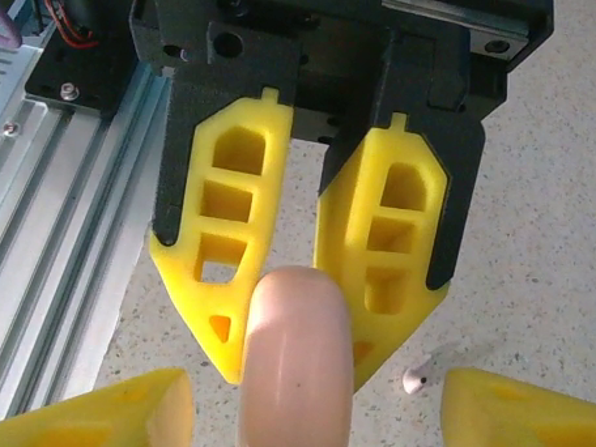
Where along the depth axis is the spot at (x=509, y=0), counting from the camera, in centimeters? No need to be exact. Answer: 12
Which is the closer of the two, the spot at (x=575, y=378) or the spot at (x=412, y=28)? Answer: spot at (x=412, y=28)
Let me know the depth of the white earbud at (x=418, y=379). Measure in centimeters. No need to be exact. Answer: 35
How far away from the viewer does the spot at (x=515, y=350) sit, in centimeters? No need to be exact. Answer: 37
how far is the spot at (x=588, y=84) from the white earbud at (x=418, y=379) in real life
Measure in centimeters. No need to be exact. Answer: 36
